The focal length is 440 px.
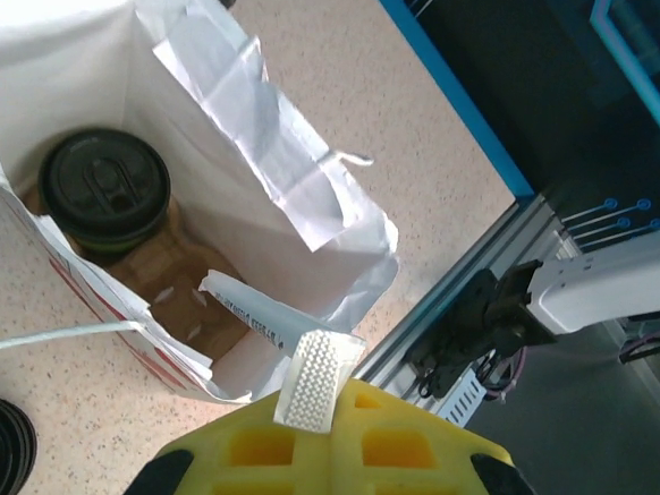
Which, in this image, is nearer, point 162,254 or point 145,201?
point 145,201

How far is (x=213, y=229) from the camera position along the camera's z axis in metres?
0.40

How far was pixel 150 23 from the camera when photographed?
0.814 feet

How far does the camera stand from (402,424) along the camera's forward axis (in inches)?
2.77

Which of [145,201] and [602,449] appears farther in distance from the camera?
[602,449]

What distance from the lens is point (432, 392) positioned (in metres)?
0.54

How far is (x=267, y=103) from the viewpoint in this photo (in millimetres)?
241

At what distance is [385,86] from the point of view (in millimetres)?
648

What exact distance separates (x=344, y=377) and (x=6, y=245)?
0.42 metres

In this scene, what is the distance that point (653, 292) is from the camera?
14.02 inches

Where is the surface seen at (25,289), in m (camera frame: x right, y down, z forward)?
(-0.263, 0.036, 0.375)

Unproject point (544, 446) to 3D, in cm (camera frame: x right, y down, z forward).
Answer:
(29.3, 27.2, 60.5)

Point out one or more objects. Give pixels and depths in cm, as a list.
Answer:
- bag (302,185): 25.2 cm

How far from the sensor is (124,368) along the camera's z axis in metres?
0.39

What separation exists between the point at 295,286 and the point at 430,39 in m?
0.58

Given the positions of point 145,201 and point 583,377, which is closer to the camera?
point 145,201

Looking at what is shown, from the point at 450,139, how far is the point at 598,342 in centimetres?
40.7

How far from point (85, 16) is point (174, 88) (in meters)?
0.06
